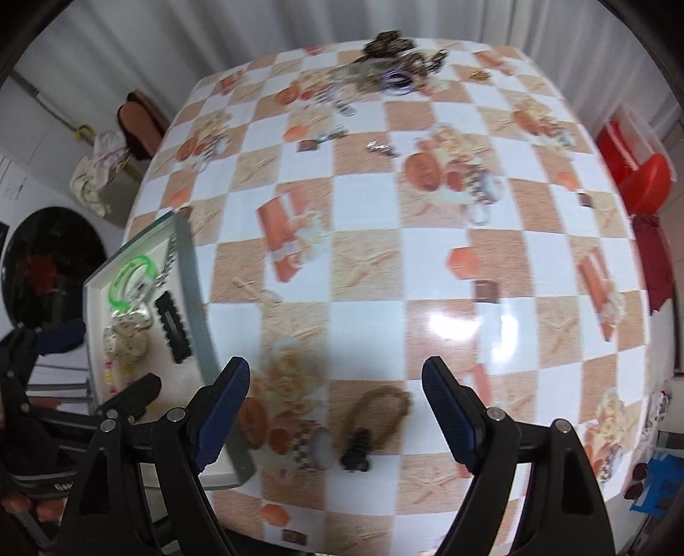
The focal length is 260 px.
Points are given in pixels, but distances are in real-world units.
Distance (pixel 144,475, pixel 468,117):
62 centimeters
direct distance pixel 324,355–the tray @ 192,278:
16 centimeters
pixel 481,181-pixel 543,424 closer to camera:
Pixel 543,424
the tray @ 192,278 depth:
24 centimeters
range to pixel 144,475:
21 centimeters
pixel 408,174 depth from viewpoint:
24 centimeters
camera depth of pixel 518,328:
19 centimeters
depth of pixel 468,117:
25 centimeters
